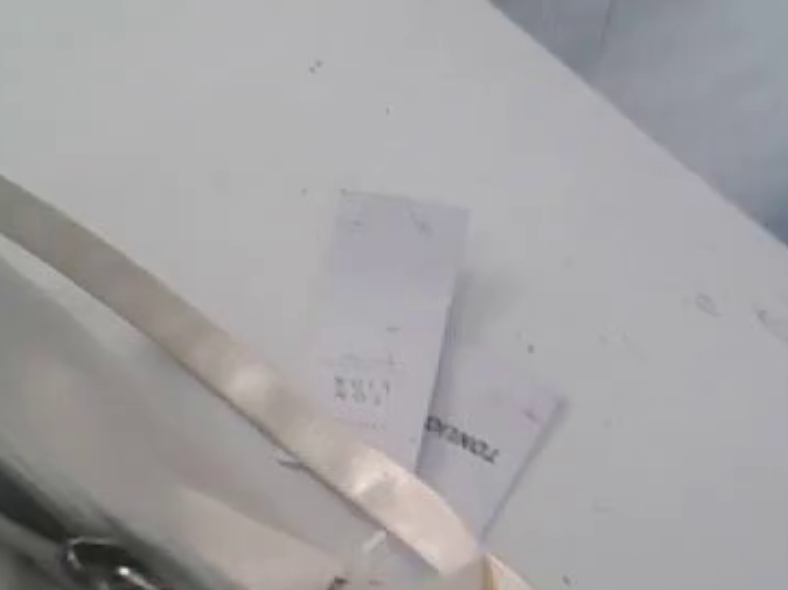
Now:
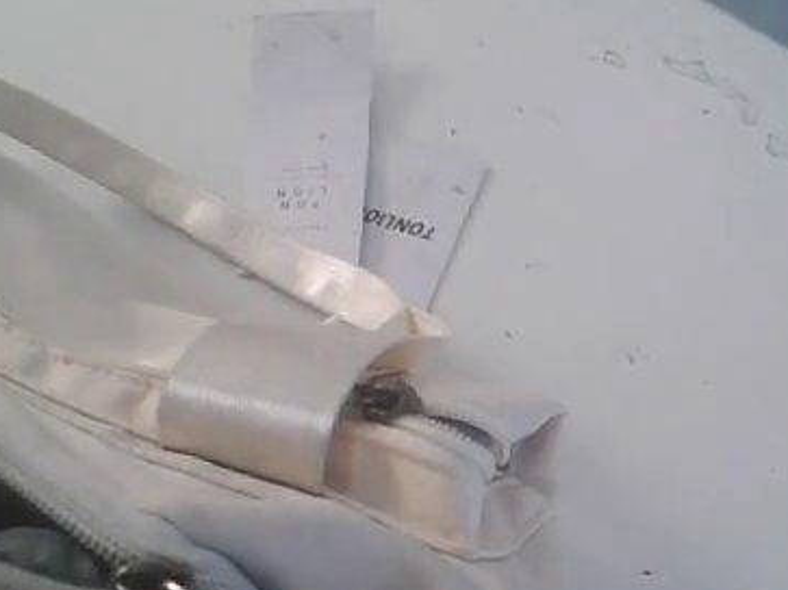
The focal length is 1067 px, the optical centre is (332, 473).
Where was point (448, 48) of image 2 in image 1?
[535, 260]
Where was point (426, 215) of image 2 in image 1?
[492, 436]
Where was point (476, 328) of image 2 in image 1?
[534, 569]
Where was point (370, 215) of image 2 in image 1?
[431, 424]
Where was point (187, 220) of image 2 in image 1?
[232, 387]
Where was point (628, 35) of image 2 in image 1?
[723, 283]
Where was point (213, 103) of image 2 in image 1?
[279, 269]
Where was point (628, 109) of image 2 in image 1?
[717, 360]
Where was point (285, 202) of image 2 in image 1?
[342, 392]
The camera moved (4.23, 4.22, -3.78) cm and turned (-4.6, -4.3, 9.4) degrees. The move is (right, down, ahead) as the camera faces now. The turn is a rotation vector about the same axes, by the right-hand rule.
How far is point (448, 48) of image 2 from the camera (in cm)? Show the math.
In image 1: (535, 260)
Lens distortion: small
Without the rotation = (535, 260) rotated by (4.6, 4.3, -9.4) degrees = (578, 127)
Shift in x = 578 − 448 = 130 px
Pixels from centre = 578 − 332 = 246 px
Depth = (focal length × move right − pixels from centre × move ahead) ÷ shift = (1067 × 4.23 − 246 × (-3.78)) ÷ 130 = (4513.41 − (-929.88)) ÷ 130 = 5443.29 ÷ 130 = 41.9 cm
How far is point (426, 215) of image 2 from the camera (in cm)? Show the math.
In image 1: (492, 436)
Lens distortion: small
Without the rotation = (492, 436) rotated by (4.6, 4.3, -9.4) degrees = (561, 316)
Shift in x = 561 − 426 = 135 px
Pixels from centre = 561 − 332 = 229 px
Depth = (focal length × move right − pixels from centre × move ahead) ÷ shift = (1067 × 4.23 − 229 × (-3.78)) ÷ 135 = (4513.41 − (-865.62)) ÷ 135 = 5379.03 ÷ 135 = 39.8 cm
